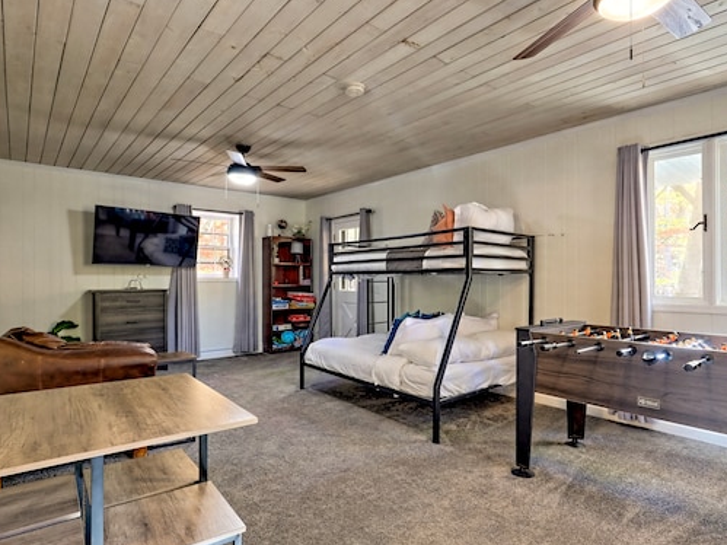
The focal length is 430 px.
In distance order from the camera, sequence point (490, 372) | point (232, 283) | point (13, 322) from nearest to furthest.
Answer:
point (490, 372), point (13, 322), point (232, 283)

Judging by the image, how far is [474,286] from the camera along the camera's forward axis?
15.7 ft

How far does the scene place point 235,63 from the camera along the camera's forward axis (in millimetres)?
2729

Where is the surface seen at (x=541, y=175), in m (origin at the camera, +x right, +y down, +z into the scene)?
(1.74, -0.94, 4.17)

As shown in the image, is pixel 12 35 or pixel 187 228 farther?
pixel 187 228

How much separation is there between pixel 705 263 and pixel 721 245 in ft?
0.52

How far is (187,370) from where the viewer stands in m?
5.38

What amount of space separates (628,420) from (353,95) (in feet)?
10.8

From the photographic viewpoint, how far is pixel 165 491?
162 centimetres

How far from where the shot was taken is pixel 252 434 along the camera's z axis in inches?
127

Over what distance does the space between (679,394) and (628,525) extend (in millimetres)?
672

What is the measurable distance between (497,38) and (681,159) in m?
2.03

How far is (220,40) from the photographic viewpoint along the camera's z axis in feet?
8.09

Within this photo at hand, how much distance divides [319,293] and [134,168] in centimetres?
314

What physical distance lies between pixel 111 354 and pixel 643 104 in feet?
14.1

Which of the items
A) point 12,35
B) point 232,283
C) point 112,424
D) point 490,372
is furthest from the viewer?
point 232,283

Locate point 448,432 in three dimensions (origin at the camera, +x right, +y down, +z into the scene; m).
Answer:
(0.64, 1.22, 3.23)

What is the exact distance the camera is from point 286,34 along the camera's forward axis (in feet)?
7.90

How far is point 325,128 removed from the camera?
393 centimetres

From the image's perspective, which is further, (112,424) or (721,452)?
(721,452)

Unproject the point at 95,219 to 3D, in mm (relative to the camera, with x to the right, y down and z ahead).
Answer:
(-3273, -645, 5312)

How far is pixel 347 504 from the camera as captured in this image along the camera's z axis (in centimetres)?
222

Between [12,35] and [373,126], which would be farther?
[373,126]
